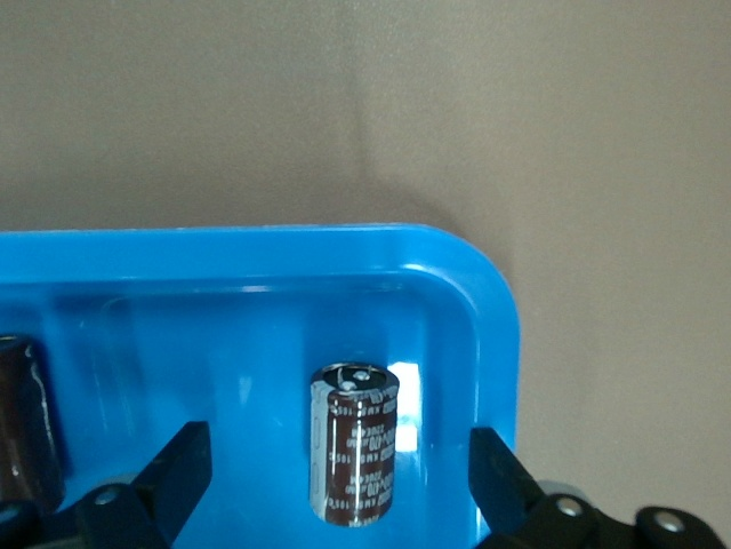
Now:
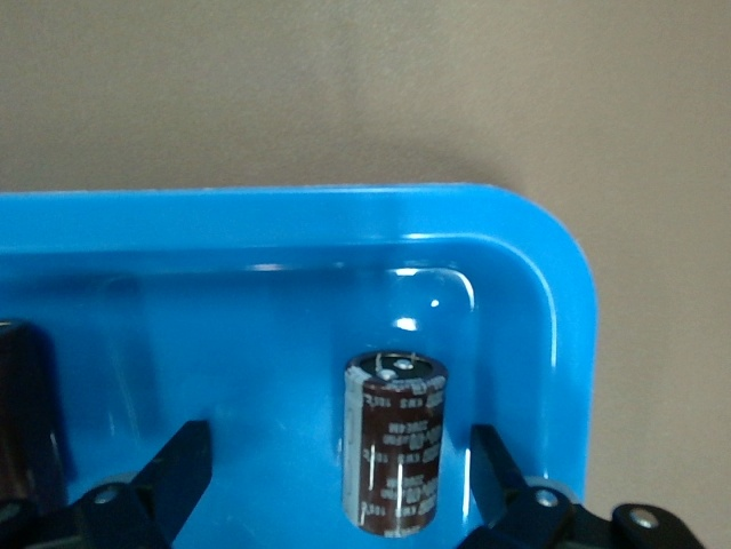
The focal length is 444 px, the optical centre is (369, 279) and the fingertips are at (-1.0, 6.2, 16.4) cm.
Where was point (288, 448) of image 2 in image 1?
[263, 449]
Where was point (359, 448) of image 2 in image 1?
[325, 452]
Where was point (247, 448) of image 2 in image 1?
[230, 447]
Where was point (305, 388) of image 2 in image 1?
[279, 394]
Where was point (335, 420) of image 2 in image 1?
[305, 422]
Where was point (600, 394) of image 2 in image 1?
[536, 396]
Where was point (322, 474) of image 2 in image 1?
[294, 471]
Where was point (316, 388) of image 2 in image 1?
[289, 395]
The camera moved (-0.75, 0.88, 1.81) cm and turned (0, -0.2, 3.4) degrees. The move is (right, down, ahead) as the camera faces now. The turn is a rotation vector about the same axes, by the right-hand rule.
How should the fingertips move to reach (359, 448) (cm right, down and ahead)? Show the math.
Same point in image 1: (325, 452)
Lens distortion: small
With the camera's turn undone = (325, 452) rotated by (0, 0.2, -3.4) degrees = (337, 454)
Parallax in x = 337 − 359 = -22 px
Pixels from centre = 337 − 369 = -32 px
Depth = (focal length × move right − pixels from centre × move ahead) / parallax = (444 × (-0.75) − (-32) × 1.81) / (-22) = (-333 − (-57.92)) / (-22) = -275.08 / (-22) = 12.5 cm
Right of the camera = (x − centre x) × depth / focal length = (359 − 369) × 12.5 / 444 = -0.3 cm
Down from the camera = (y − centre y) × depth / focal length = (448 − 279) × 12.5 / 444 = 4.8 cm
From the fingertips = (right, down, depth) − fingertips = (-0.3, 4.8, 12.5) − (-1.0, 6.2, 16.4) = (0.7, -1.4, -3.9) cm
Between the fingers? maybe
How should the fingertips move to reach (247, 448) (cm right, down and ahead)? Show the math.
Same point in image 1: (230, 447)
Lens distortion: small
With the camera's turn undone = (230, 447) rotated by (0, 0.2, -3.4) degrees = (242, 455)
Parallax in y = 455 − 448 = 7 px, too small to triangulate
Estimated depth ≈ 14.8 cm
Right of the camera = (x − centre x) × depth / focal length = (247 − 369) × 14.8 / 444 = -4.1 cm
Down from the camera = (y − centre y) × depth / focal length = (448 − 279) × 14.8 / 444 = 5.6 cm
From the fingertips = (right, down, depth) − fingertips = (-4.1, 5.6, 14.8) − (-1.0, 6.2, 16.4) = (-3.1, -0.6, -1.6) cm
Between the fingers? maybe
